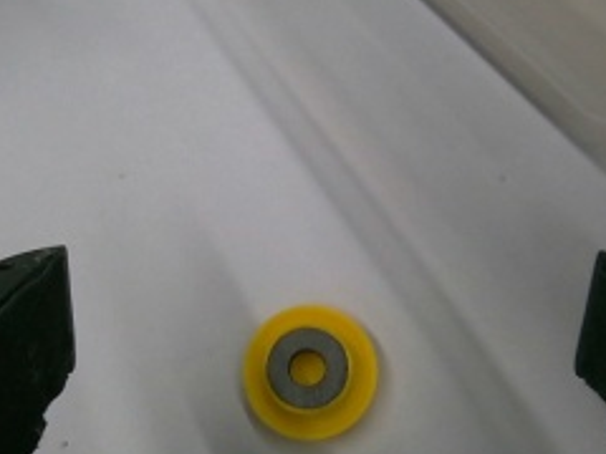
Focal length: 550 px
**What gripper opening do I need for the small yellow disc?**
around 30 mm

